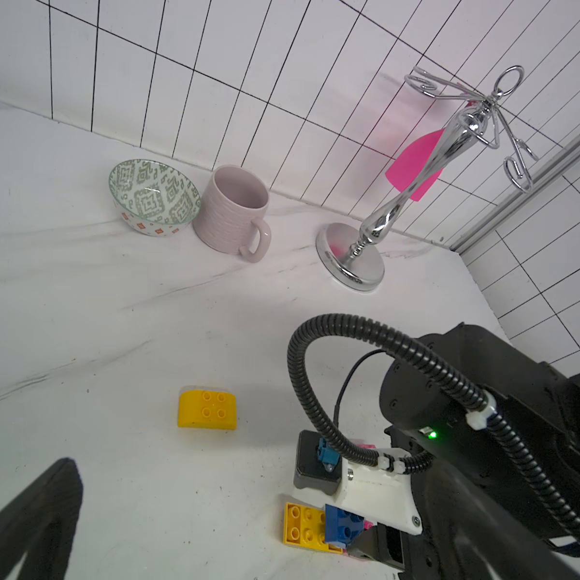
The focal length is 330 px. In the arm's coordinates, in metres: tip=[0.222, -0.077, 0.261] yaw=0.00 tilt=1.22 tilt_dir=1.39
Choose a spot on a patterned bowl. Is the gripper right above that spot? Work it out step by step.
Patterned bowl: at (157, 198)
Going straight down, the gripper lands at: (123, 548)
Offset right in the image: about -0.053 m (measured in the arm's xy plane; from this camera angle, the point appears right of the landing spot)
Offset up in the image: about 0.369 m
Image right, in the arm's axes = (cos(yaw), sin(yaw)) = (cos(0.00), sin(0.00)) = (1.000, 0.000)
Image up, in the arm's axes = (-sin(yaw), cos(yaw)) = (0.000, 1.000)
Move = offset right * image right + offset up * image up = -0.053 * (1.000, 0.000) + 0.369 * (0.000, 1.000) = (-0.053, 0.369) m
Target = tip + move = (0.222, -0.077) + (-0.053, 0.369) = (0.169, 0.292) m
Distance to move = sqrt((-0.053)^2 + 0.369^2) = 0.373 m
Lined up (within 0.02 m)? 0.373 >= 0.02, so no
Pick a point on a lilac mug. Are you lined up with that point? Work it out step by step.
Lilac mug: at (228, 222)
Going straight down, the gripper lands at: (123, 548)
Offset right in the image: about 0.044 m
Offset up in the image: about 0.339 m
Image right, in the arm's axes = (cos(yaw), sin(yaw)) = (cos(0.00), sin(0.00)) = (1.000, 0.000)
Image up, in the arm's axes = (-sin(yaw), cos(yaw)) = (0.000, 1.000)
Move = offset right * image right + offset up * image up = 0.044 * (1.000, 0.000) + 0.339 * (0.000, 1.000) = (0.044, 0.339) m
Target = tip + move = (0.222, -0.077) + (0.044, 0.339) = (0.266, 0.262) m
Distance to move = sqrt(0.044^2 + 0.339^2) = 0.342 m
Lined up (within 0.02 m)? 0.342 >= 0.02, so no
